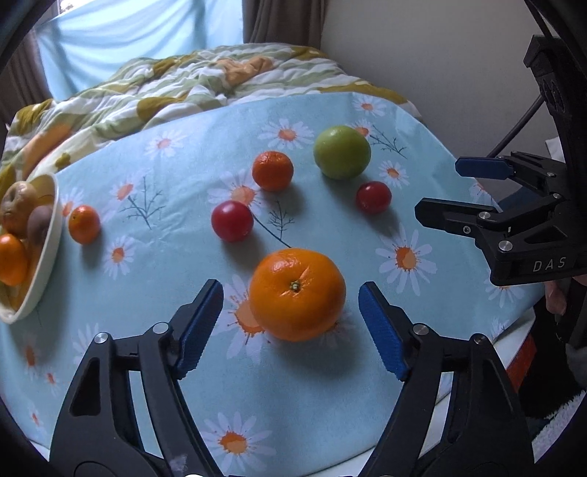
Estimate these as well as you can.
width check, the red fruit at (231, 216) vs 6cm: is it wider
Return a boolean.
False

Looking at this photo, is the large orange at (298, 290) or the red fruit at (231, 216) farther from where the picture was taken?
red fruit

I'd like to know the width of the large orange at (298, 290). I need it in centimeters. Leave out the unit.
5.6

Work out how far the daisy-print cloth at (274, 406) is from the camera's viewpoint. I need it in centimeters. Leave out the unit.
11.6

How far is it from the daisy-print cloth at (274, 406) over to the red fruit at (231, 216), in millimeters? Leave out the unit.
139

